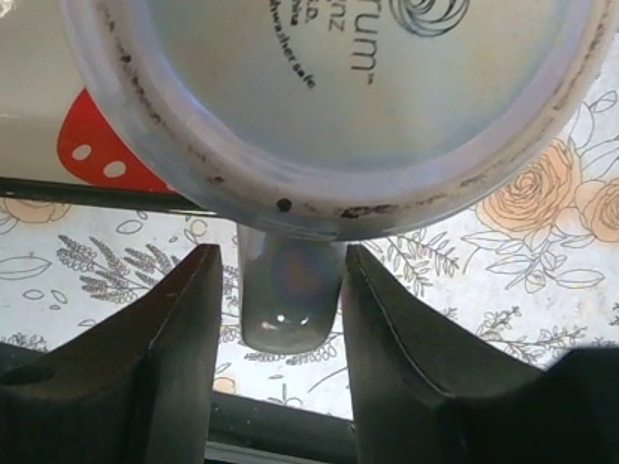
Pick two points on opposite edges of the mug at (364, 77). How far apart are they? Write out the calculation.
Physical size ≈ 7.4 cm
Edges: (85, 77), (592, 77)
Size in pixels = 592 - 85 = 507 px
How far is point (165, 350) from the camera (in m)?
0.083
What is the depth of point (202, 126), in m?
0.092
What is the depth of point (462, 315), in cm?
25.0
